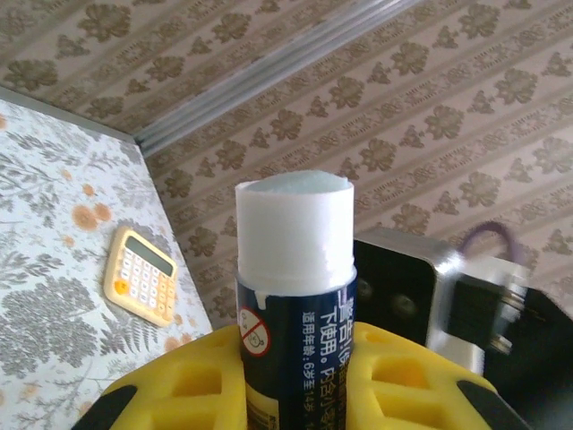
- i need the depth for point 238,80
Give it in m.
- 0.718 m from the camera.
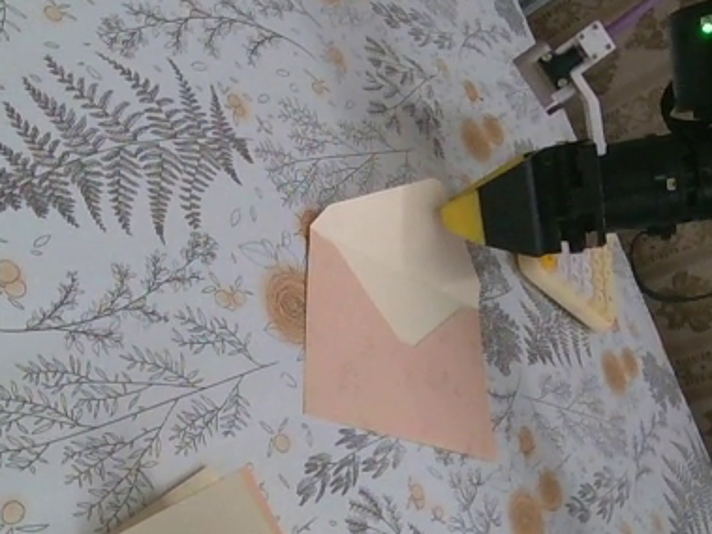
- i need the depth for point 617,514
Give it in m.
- 0.563 m from the camera.
